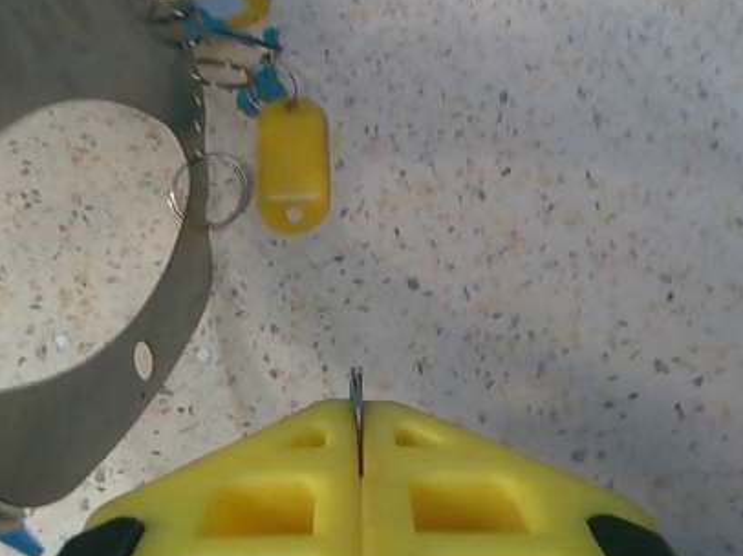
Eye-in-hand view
what sideways move puts the gripper in line with the yellow key? Tell me briefly. Answer: Maybe 0.021 m left.
0.08 m forward along the gripper axis — would that still leave it short of the yellow key? Answer: yes
